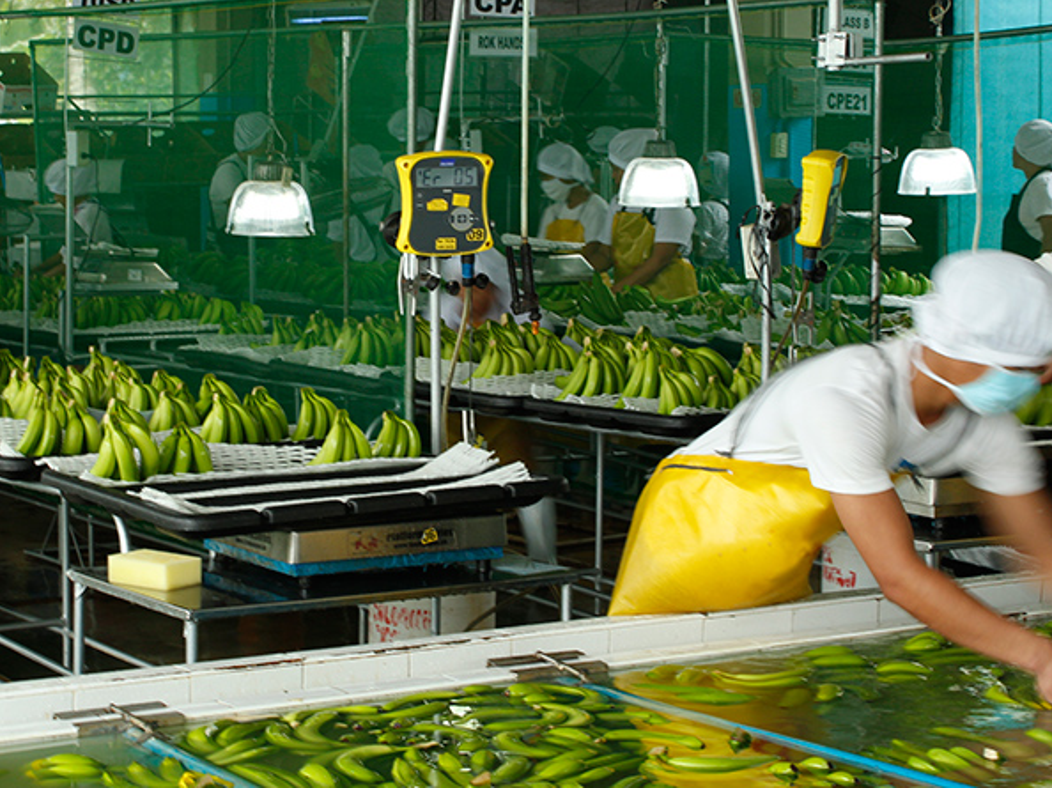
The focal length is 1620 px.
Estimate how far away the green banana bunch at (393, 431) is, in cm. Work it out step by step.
Edge pixels: (372, 445), (421, 445)
Real span ~ 14.3 cm
Apparent span = 421 - 372 = 49 px
Depth = focal length * real span / apparent span = 1620 * 14.3 / 49 = 472.8 cm
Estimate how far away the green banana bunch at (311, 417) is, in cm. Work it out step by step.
Edge pixels: (309, 387), (300, 441)
Real span ~ 16.8 cm
Apparent span = sqrt((309 - 300)**2 + (441 - 387)**2) = 55 px
Depth = focal length * real span / apparent span = 1620 * 16.8 / 55 = 494.8 cm
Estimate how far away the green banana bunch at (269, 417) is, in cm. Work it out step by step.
Edge pixels: (253, 388), (284, 440)
Real span ~ 18.8 cm
Apparent span = sqrt((284 - 253)**2 + (440 - 388)**2) = 61 px
Depth = focal length * real span / apparent span = 1620 * 18.8 / 61 = 499.3 cm
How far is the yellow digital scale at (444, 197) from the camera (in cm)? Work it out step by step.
Edge pixels: (444, 150), (444, 257)
Real span ~ 28.7 cm
Apparent span = 257 - 150 = 107 px
Depth = focal length * real span / apparent span = 1620 * 28.7 / 107 = 434.5 cm
